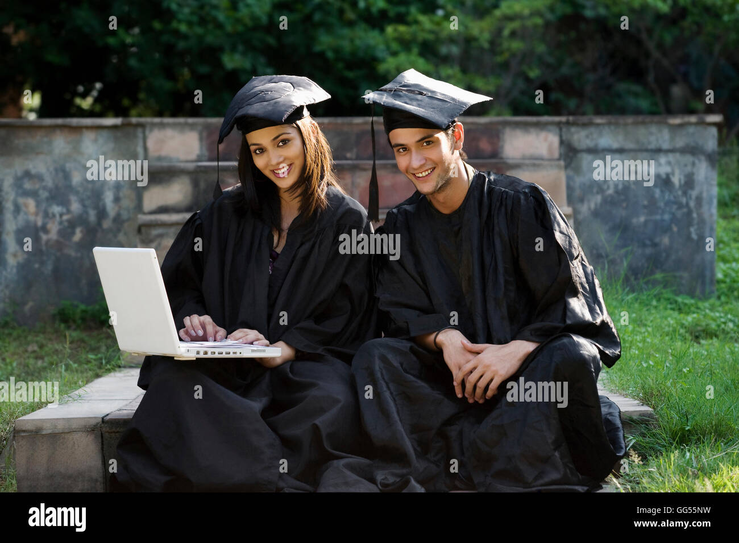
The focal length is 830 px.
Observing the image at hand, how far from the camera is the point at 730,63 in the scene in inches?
429

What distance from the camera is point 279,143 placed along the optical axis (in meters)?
3.74

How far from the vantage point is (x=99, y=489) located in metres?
3.75

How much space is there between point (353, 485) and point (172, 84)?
261 inches

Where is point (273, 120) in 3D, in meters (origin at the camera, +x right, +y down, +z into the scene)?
(-0.41, -0.65, 3.58)

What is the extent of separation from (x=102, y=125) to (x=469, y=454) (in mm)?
4147

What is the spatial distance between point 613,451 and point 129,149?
14.3 feet

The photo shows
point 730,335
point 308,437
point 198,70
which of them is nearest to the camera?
point 308,437

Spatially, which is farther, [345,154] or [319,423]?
[345,154]

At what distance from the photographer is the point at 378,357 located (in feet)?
11.6

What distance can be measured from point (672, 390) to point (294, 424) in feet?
6.23

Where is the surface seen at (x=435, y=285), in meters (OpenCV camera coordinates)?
(0.30, 0.06, 3.73)

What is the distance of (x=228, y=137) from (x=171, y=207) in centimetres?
65

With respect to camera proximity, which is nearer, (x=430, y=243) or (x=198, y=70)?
(x=430, y=243)

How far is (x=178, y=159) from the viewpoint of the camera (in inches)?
238

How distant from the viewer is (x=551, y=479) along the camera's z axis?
3244 mm

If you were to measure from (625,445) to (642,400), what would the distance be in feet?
2.01

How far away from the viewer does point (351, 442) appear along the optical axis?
3523 millimetres

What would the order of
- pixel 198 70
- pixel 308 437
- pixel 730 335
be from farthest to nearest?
pixel 198 70, pixel 730 335, pixel 308 437

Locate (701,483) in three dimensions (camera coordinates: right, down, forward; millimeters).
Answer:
(1294, 826, 3248)

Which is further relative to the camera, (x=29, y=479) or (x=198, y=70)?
(x=198, y=70)

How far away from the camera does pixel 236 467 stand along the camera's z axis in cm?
327

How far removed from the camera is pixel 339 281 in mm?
3865
